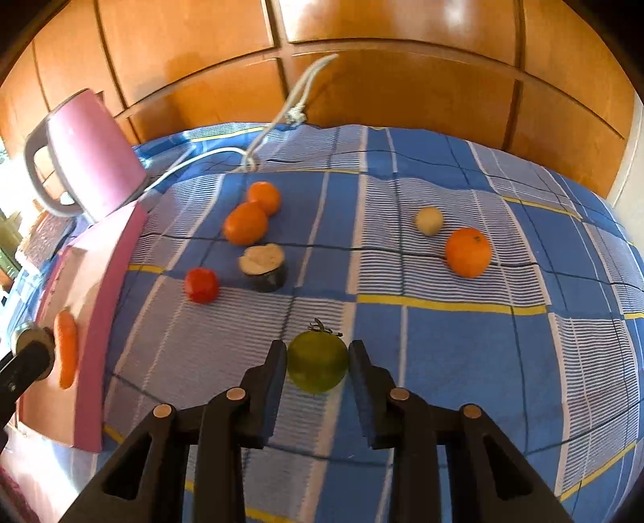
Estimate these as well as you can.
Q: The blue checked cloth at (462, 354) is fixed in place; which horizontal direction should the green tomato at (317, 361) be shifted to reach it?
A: right
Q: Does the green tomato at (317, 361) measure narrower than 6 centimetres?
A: yep
